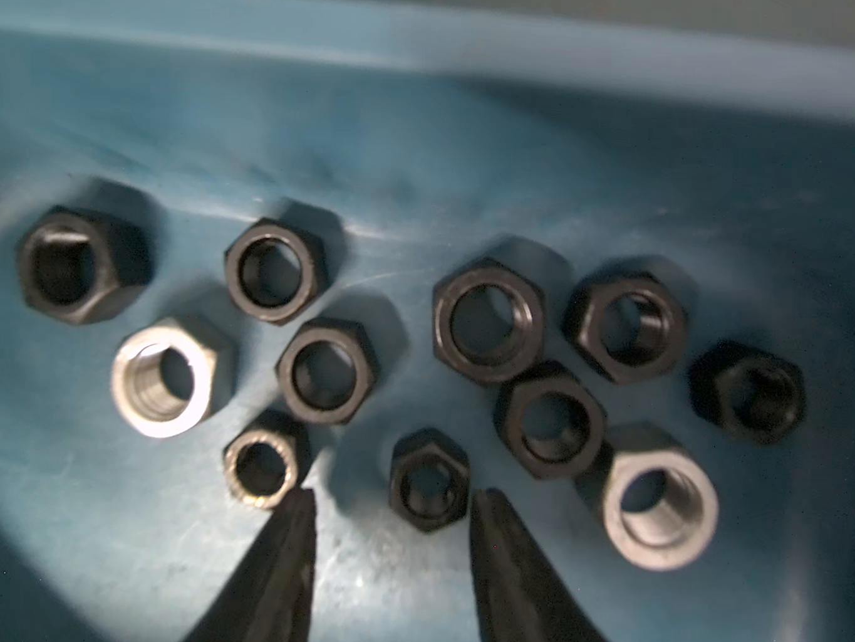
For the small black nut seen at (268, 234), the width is 0.9 inches.
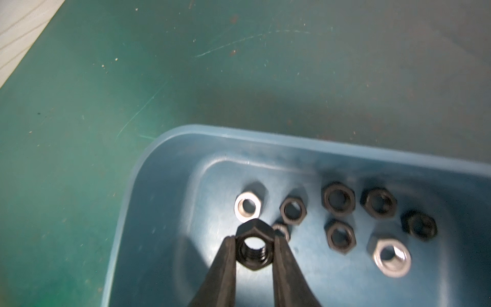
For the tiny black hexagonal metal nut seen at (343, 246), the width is 0.8 inches.
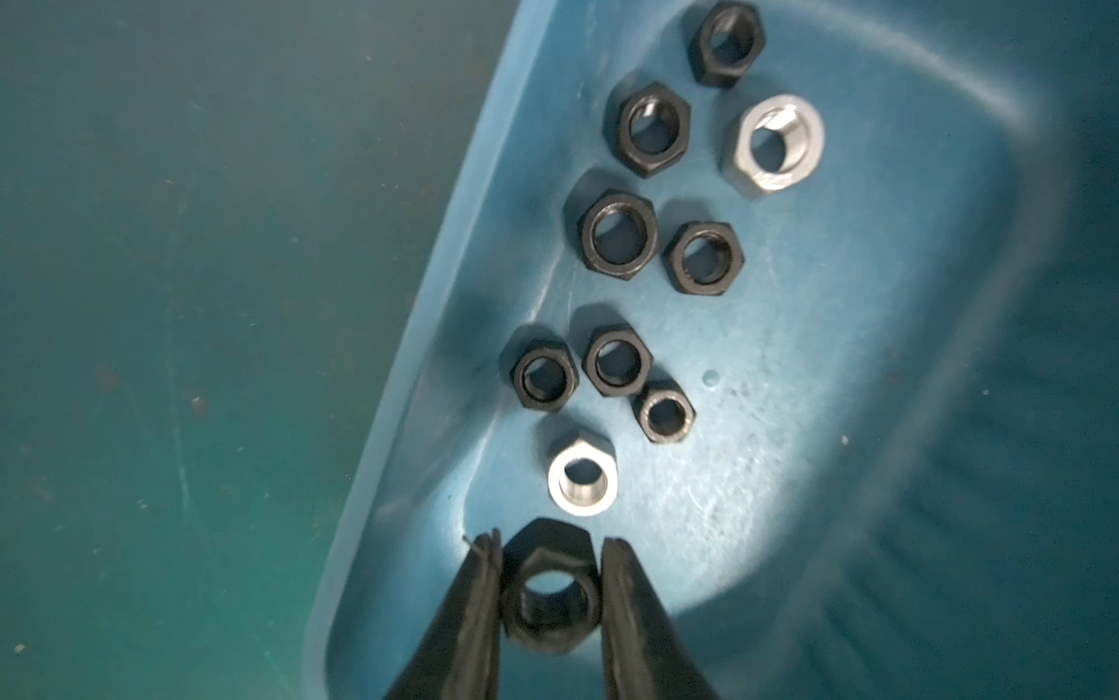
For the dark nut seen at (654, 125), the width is 0.8 inches.
